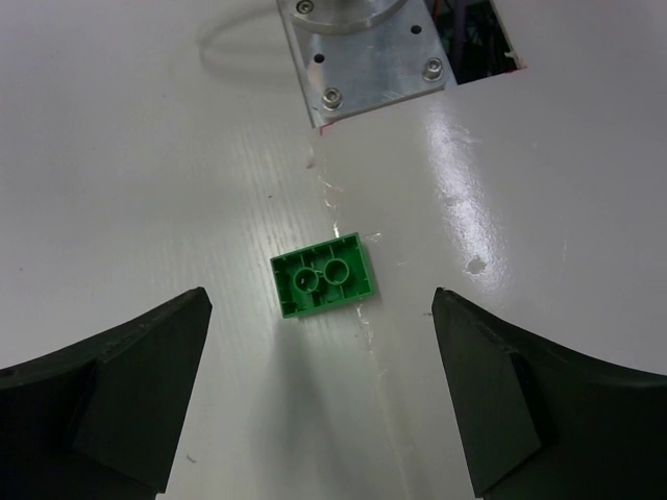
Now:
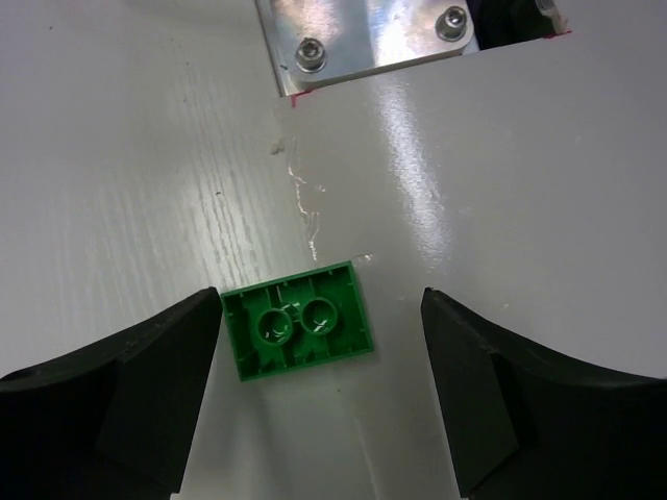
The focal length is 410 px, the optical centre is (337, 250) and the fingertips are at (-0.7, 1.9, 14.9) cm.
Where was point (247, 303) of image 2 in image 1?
[288, 267]
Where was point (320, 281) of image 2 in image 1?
[339, 249]
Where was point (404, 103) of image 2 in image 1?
[403, 127]
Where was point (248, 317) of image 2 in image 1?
[289, 275]
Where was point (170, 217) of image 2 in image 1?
[237, 215]
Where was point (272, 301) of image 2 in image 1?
[305, 263]
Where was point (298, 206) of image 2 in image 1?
[325, 202]
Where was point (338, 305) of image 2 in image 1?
[349, 263]
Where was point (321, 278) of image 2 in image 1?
[339, 247]
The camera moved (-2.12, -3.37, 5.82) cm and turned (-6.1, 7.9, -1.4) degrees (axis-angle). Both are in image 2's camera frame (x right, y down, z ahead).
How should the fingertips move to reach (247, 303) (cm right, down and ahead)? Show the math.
In image 1: (288, 267)
Lens distortion: small
Corrected for the turn = (288, 267) rotated by (6.1, -7.9, 1.4) degrees = (229, 221)
Disparity in y = 221 - 303 = -82 px
Pixels from centre = 221 - 250 = -29 px
Depth = (focal length * move down - pixels from centre * move ahead) / disparity = (410 * (-3.37) - (-29) * 5.82) / (-82) = (-1381.7 - (-168.78)) / (-82) = -1212.92 / (-82) = 14.8 cm
Right of the camera = (x - centre x) * depth / focal length = (247 - 337) * 14.8 / 410 = -3.2 cm
Down from the camera = (y - centre y) * depth / focal length = (303 - 250) * 14.8 / 410 = 1.9 cm
From the fingertips = (right, down, depth) - fingertips = (-3.2, 1.9, 14.8) - (-0.7, 1.9, 14.9) = (-2.5, 0.0, -0.1) cm
Between the fingers? maybe
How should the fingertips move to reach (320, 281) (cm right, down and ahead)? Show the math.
In image 1: (339, 249)
Lens distortion: small
Corrected for the turn = (339, 249) rotated by (6.1, -7.9, 1.4) degrees = (283, 204)
Disparity in y = 204 - 281 = -77 px
Pixels from centre = 204 - 250 = -46 px
Depth = (focal length * move down - pixels from centre * move ahead) / disparity = (410 * (-3.37) - (-46) * 5.82) / (-77) = (-1381.7 - (-267.72)) / (-77) = -1113.98 / (-77) = 14.5 cm
Right of the camera = (x - centre x) * depth / focal length = (320 - 337) * 14.5 / 410 = -0.6 cm
Down from the camera = (y - centre y) * depth / focal length = (281 - 250) * 14.5 / 410 = 1.1 cm
From the fingertips = (right, down, depth) - fingertips = (-0.6, 1.1, 14.5) - (-0.7, 1.9, 14.9) = (0.1, -0.8, -0.4) cm
Between the fingers? yes
